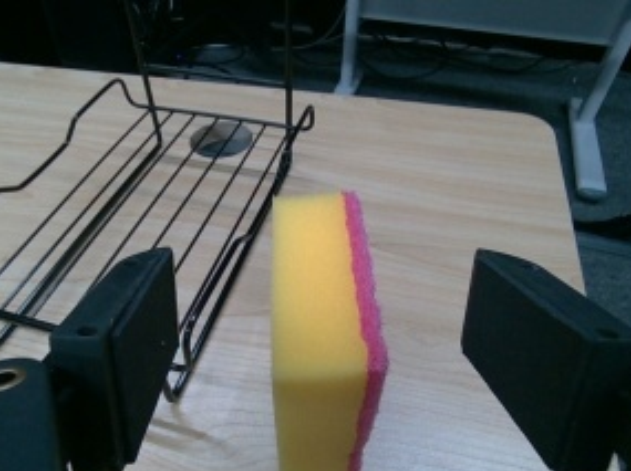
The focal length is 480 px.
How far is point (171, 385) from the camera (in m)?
0.237
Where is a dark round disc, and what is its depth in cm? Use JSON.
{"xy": [222, 138], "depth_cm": 37.9}
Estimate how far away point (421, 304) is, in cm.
26.6
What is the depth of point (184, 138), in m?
0.383
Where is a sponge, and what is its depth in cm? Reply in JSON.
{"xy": [319, 341], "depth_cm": 12.3}
